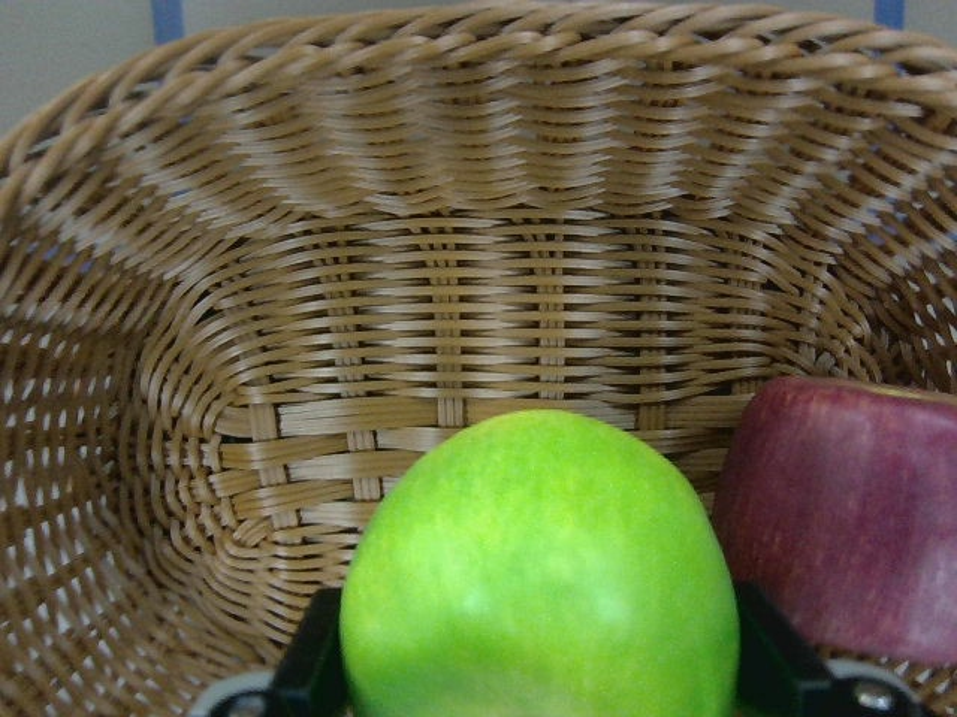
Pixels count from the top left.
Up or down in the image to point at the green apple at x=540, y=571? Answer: Up.
